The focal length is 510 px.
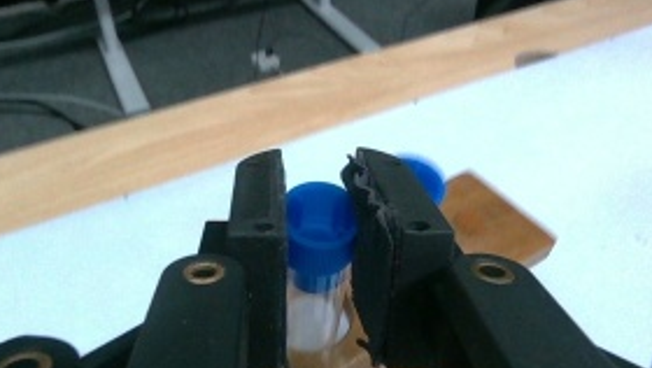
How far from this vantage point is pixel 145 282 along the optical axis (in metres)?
0.228

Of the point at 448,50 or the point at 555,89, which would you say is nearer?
the point at 555,89

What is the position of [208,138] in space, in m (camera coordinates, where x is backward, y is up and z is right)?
(-0.339, 0.031, -0.081)

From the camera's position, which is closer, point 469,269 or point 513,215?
point 469,269

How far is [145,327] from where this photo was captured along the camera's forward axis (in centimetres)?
5.9

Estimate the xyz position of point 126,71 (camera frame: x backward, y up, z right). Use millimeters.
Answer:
(-1401, 328, -577)

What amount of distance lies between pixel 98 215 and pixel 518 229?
20.3cm

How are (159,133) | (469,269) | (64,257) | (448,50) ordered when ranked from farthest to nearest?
(448,50)
(159,133)
(64,257)
(469,269)

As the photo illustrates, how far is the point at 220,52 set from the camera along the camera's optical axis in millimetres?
1551

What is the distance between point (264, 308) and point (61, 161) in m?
0.288

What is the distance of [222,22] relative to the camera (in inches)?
67.08

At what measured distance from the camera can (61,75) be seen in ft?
4.704

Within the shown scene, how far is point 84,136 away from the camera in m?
0.333

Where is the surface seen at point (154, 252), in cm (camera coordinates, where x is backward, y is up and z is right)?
(-24.1, -3.4, -8.4)

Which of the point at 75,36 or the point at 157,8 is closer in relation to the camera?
the point at 75,36

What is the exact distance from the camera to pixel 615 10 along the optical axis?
0.519 meters

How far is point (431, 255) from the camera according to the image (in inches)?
3.00

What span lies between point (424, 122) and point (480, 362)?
0.928ft

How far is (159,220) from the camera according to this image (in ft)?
0.840

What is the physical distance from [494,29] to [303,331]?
444mm

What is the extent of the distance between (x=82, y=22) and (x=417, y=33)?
45.38 inches

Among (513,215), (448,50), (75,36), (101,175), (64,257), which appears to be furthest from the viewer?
(75,36)

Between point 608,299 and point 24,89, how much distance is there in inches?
61.02
